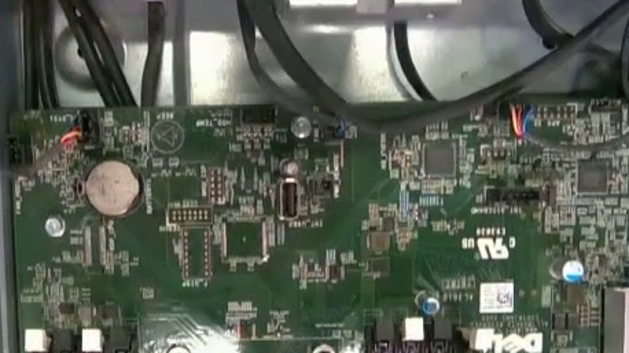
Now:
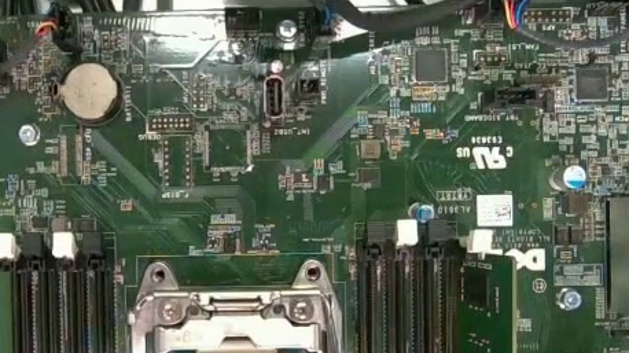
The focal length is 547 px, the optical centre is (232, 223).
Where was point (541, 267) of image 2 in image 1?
[539, 350]
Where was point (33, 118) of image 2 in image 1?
[58, 210]
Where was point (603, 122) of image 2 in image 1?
[602, 215]
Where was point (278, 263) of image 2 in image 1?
[291, 347]
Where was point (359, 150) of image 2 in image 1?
[369, 241]
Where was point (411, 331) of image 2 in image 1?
out of view
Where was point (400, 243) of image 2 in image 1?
[407, 338]
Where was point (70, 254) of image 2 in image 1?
[98, 349]
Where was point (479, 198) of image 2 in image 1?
[482, 286]
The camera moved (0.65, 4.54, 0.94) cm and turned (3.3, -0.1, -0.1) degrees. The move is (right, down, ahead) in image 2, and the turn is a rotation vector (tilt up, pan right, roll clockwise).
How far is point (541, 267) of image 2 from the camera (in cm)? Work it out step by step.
Match in image 1: (539, 350)
Lens distortion: small
Corrected for the turn = (539, 350) rotated by (-3.3, 0.1, 0.1) degrees = (545, 384)
Disparity in y = 384 - 267 = 117 px
Pixels from centre = 384 - 223 = 161 px
Depth = (focal length * move down - pixels from centre * move ahead) / disparity = (547 * 4.54 - 161 * 0.94) / 117 = (2483.38 - 151.34) / 117 = 2332.04 / 117 = 19.9 cm
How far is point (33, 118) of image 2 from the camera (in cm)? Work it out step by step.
Match in image 1: (58, 210)
Lens distortion: small
Corrected for the turn = (58, 210) rotated by (-3.3, 0.1, 0.1) degrees = (59, 241)
Disparity in y = 241 - 118 = 123 px
Pixels from centre = 241 - 223 = 18 px
Depth = (focal length * move down - pixels from centre * move ahead) / disparity = (547 * 4.54 - 18 * 0.94) / 123 = (2483.38 - 16.92) / 123 = 2466.46 / 123 = 20.1 cm
